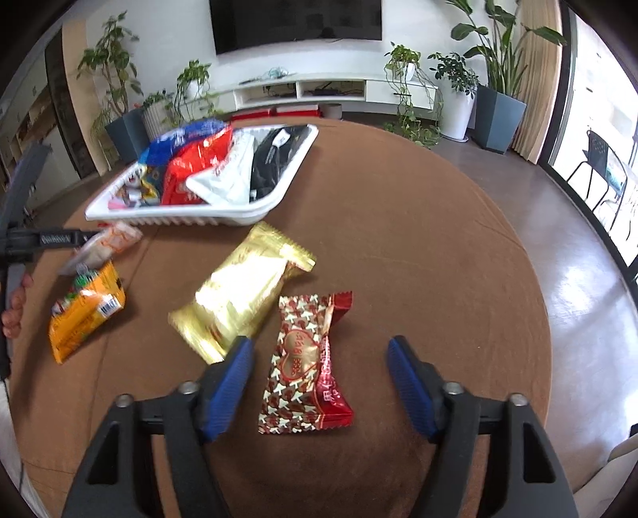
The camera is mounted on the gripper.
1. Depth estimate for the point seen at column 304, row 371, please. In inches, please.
around 4.1 inches
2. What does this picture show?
A gripper with blue-padded fingers is over a round brown table holding several snack packets and a white tray of more packets, in a room with potted plants and a wall-mounted screen.
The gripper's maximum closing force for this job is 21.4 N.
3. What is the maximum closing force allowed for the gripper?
21.4 N
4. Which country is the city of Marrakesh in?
Marrakesh is in Morocco.
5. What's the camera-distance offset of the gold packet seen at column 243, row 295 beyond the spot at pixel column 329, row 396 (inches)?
around 1.4 inches
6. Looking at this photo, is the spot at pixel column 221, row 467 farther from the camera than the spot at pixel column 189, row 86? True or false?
false
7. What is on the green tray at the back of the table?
The tray is white, not green, and it holds several packets in colours such as blue, red, white and black.
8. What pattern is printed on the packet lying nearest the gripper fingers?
Pale stars
